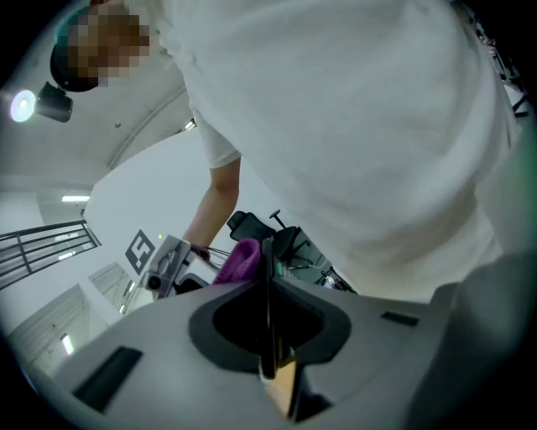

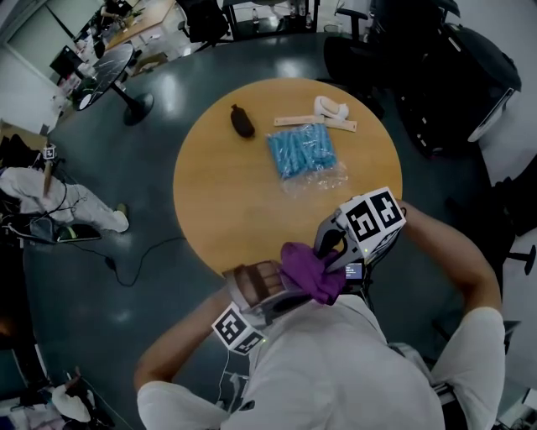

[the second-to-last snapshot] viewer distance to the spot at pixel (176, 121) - 3.94 meters
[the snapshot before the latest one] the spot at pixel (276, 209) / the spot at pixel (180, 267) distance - 1.88 meters
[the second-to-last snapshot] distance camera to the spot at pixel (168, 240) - 0.15 meters
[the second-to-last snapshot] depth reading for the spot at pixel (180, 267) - 0.15 meters
